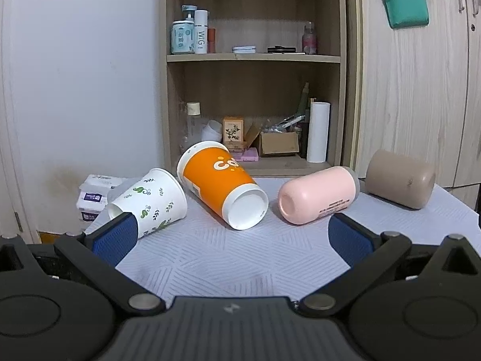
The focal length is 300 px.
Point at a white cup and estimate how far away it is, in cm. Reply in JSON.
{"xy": [156, 199], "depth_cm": 33.9}
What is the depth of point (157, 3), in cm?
101.6
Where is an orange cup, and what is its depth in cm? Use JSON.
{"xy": [207, 168], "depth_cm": 40.1}
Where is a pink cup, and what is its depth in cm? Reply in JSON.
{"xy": [311, 197], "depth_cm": 36.0}
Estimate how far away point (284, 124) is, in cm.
98.4
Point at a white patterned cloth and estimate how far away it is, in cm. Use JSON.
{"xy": [196, 257], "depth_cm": 30.7}
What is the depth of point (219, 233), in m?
0.36
